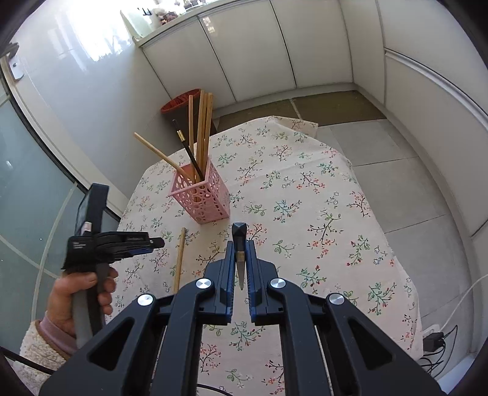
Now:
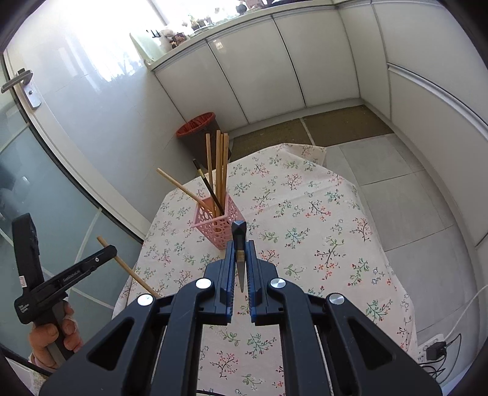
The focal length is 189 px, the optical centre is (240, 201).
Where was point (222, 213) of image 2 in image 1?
[202, 180]
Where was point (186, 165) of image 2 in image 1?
[170, 143]
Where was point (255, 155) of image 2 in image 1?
[241, 126]
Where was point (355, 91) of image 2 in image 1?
[348, 75]
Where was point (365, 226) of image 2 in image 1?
[363, 200]
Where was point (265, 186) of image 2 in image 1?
[252, 156]
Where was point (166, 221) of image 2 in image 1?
[144, 196]
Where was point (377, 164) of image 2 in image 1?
[369, 147]
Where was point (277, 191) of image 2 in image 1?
[264, 161]
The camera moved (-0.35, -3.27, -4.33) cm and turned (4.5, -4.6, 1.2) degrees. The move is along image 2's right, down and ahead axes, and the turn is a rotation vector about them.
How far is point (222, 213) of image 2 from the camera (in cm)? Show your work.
Match in image 1: (202, 180)
Lens distortion: small
With the camera's turn undone = (202, 180) rotated by (-4.5, 4.6, -1.2) degrees = (217, 196)
Disparity in y = 196 - 213 = -17 px
Pixels from centre = 196 - 201 = -5 px
Depth = (focal length * move down - pixels from centre * move ahead) / disparity = (189 * (-3.27) - (-5) * (-4.33)) / (-17) = (-618.03 - 21.65) / (-17) = -639.68 / (-17) = 37.6 cm
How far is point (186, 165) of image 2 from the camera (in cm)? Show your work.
Match in image 1: (170, 143)
Lens distortion: too large to triangulate
Depth by eye ≈ 114.0 cm
